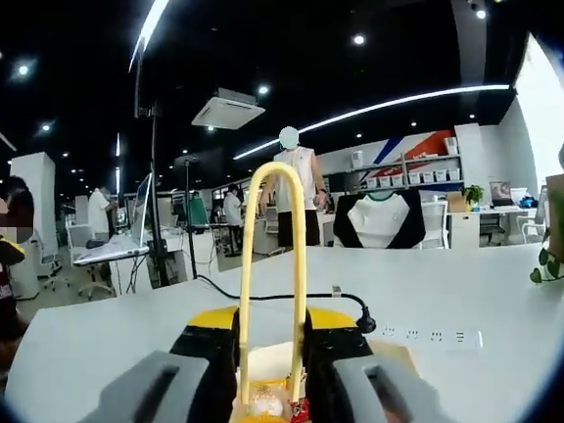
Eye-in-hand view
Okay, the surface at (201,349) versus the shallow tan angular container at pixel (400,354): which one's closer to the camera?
The surface at (201,349).
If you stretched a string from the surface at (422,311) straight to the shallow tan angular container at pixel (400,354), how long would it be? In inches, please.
Approx. 6.7 inches.
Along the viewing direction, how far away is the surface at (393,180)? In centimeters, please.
Approx. 423.5 centimeters.
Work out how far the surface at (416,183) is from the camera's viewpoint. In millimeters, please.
Approx. 3754 millimeters.
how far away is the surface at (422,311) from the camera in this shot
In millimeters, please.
Approx. 280 millimeters.
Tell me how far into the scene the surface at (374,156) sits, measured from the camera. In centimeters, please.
Approx. 477.2 centimeters.
